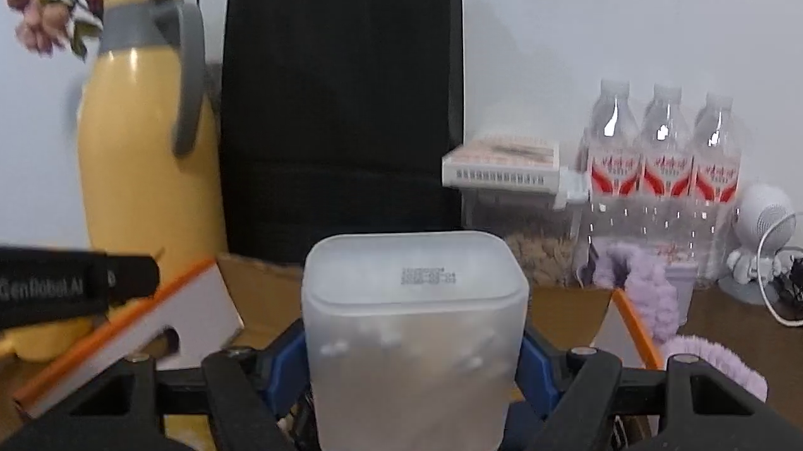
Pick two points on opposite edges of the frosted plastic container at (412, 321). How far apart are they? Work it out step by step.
Real size ~ 5.4 cm
Edge pixels: (307, 348), (521, 341)
Size in the image = sqrt((521 - 307)**2 + (348 - 341)**2) = 214 px
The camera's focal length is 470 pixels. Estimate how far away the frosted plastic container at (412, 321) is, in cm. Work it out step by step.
Distance from the camera = focal length * real size / size in the image = 470 * 5.4 / 214 = 11.9 cm
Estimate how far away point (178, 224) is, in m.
0.364
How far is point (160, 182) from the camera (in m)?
0.345
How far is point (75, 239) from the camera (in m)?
0.737
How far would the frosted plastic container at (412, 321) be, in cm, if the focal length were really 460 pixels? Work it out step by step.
Distance from the camera = focal length * real size / size in the image = 460 * 5.4 / 214 = 11.6 cm
